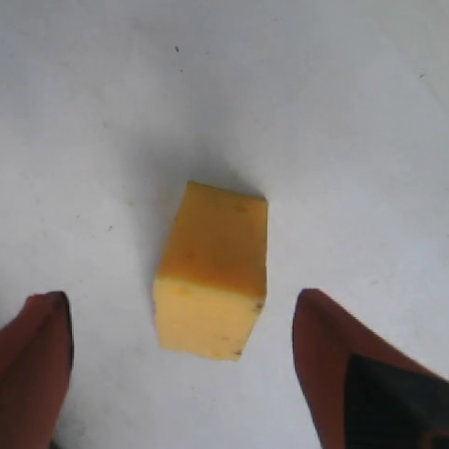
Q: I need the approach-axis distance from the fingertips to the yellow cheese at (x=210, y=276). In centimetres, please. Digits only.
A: 1.5
